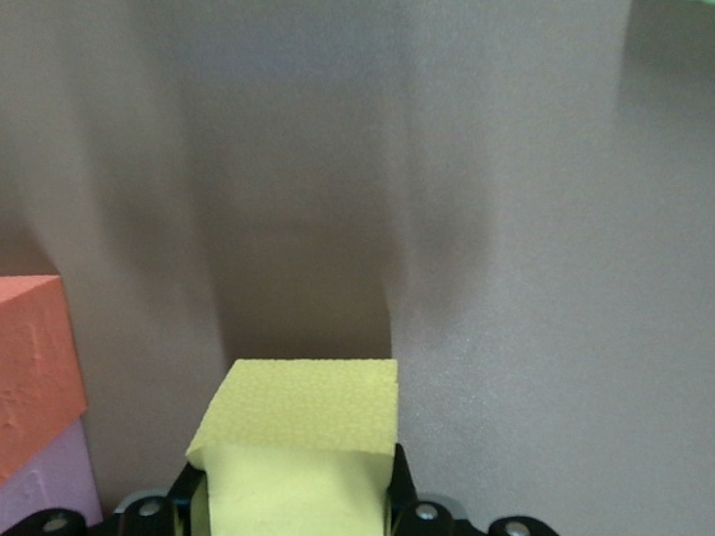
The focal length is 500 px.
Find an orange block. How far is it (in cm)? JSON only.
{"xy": [0, 375], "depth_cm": 17.1}
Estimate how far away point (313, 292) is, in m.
0.19
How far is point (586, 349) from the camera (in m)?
0.18
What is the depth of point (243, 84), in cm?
17.3
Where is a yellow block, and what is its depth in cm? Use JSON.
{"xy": [293, 444], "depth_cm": 12.8}
